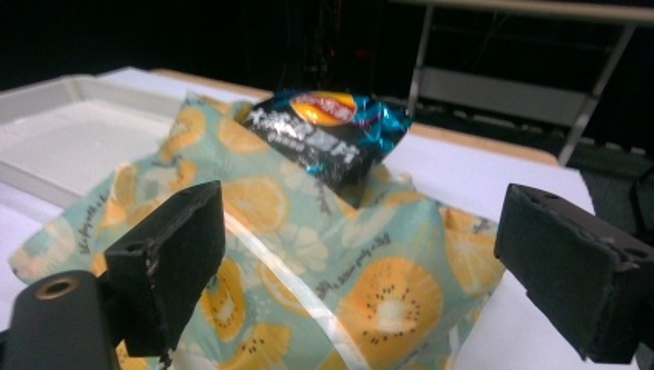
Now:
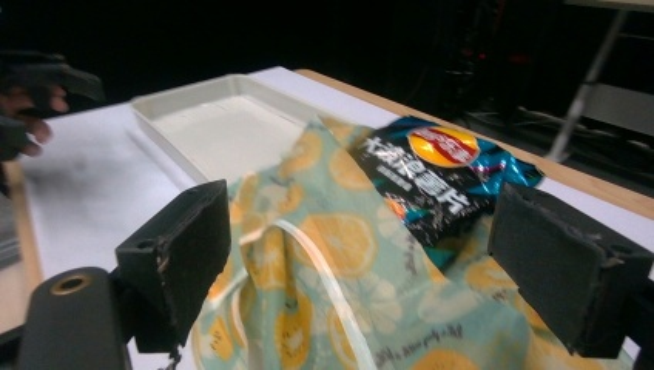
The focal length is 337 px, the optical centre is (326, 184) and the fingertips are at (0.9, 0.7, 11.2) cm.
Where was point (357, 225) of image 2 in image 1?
[262, 185]
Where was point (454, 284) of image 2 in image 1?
[368, 209]
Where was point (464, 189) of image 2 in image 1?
[353, 141]
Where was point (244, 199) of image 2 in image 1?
[122, 193]
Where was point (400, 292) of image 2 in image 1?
[321, 234]
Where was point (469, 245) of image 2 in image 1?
[366, 191]
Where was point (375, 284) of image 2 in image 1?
[296, 233]
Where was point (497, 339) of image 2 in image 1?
[420, 231]
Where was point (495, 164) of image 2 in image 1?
[373, 115]
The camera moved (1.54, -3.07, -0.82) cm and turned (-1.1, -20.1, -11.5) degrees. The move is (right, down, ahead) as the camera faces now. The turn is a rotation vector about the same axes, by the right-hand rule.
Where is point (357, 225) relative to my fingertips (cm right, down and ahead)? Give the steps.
Match in image 1: (262, 185)
Lens distortion: small
Corrected for the turn = (262, 185) rotated by (1.1, 20.1, 11.5) degrees = (382, 178)
Disparity in y = 178 - 225 = -47 px
Pixels from centre = 178 - 184 = -6 px
Depth = (focal length × move down - pixels from centre × move ahead) / disparity = (337 × (-3.07) - (-6) × (-0.82)) / (-47) = (-1034.59 - 4.92) / (-47) = -1039.51 / (-47) = 22.1 cm
Right of the camera = (x - centre x) × depth / focal length = (357 - 326) × 22.1 / 337 = 2.0 cm
Down from the camera = (y - centre y) × depth / focal length = (225 - 184) × 22.1 / 337 = 2.7 cm
From the fingertips = (right, down, depth) - fingertips = (2.0, 2.7, 22.1) - (0.9, 0.7, 11.2) = (1.1, 2.0, 10.9) cm
Between the fingers? no
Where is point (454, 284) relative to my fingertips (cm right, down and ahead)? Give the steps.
Match in image 1: (368, 209)
Lens distortion: small
Corrected for the turn = (368, 209) rotated by (1.1, 20.1, 11.5) degrees = (492, 226)
Disparity in y = 226 - 284 = -58 px
Pixels from centre = 226 - 184 = 42 px
Depth = (focal length × move down - pixels from centre × move ahead) / disparity = (337 × (-3.07) - 42 × (-0.82)) / (-58) = (-1034.59 - (-34.44)) / (-58) = -1000.15 / (-58) = 17.2 cm
Right of the camera = (x - centre x) × depth / focal length = (454 - 326) × 17.2 / 337 = 6.5 cm
Down from the camera = (y - centre y) × depth / focal length = (284 - 184) × 17.2 / 337 = 5.1 cm
From the fingertips = (right, down, depth) - fingertips = (6.5, 5.1, 17.2) - (0.9, 0.7, 11.2) = (5.6, 4.4, 6.0) cm
Between the fingers? no
